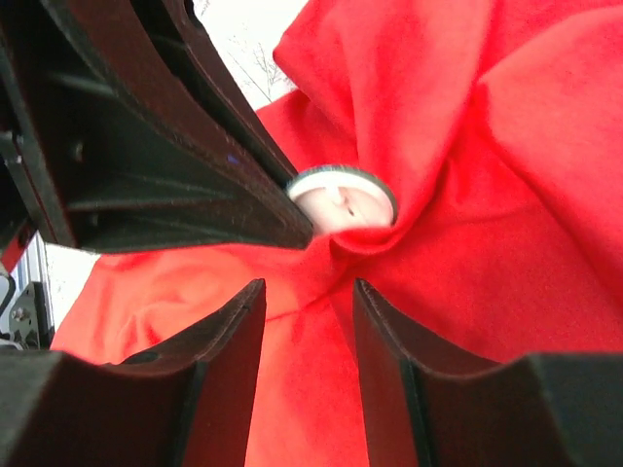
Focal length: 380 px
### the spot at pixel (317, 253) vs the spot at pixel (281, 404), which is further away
The spot at pixel (281, 404).

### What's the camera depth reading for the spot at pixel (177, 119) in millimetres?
92 millimeters.

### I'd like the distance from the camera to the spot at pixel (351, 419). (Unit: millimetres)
175 millimeters.

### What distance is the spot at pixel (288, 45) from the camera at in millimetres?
213 millimeters.

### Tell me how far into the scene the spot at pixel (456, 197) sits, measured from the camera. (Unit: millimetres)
161 millimeters.

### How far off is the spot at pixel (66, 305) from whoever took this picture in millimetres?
376 millimeters.

